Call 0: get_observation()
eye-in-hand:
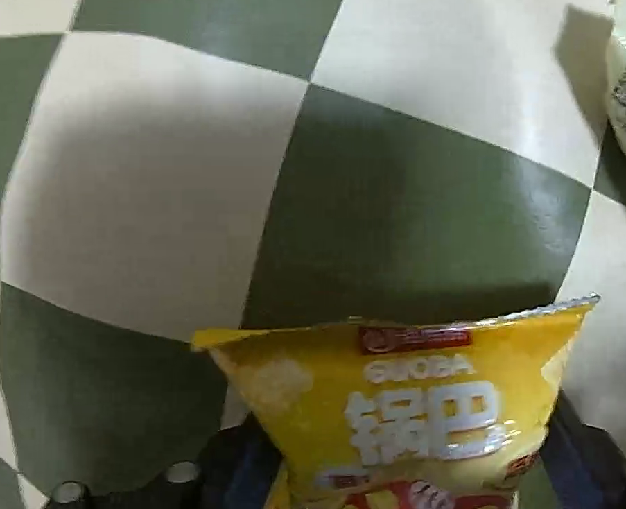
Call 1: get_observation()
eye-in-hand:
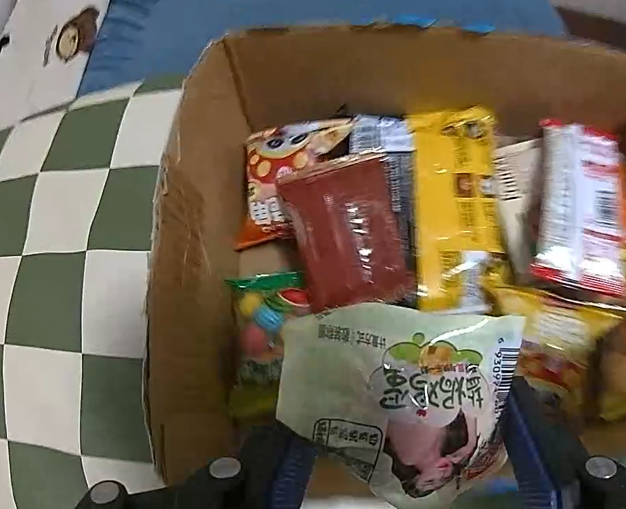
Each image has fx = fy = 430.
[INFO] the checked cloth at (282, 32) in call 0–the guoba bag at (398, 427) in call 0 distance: 95 millimetres
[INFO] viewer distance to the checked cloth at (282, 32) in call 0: 96 millimetres
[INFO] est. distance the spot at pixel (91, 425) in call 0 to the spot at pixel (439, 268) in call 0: 117 millimetres
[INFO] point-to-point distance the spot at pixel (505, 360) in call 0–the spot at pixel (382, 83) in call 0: 68 millimetres
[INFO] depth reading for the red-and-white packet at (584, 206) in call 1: 237 millimetres
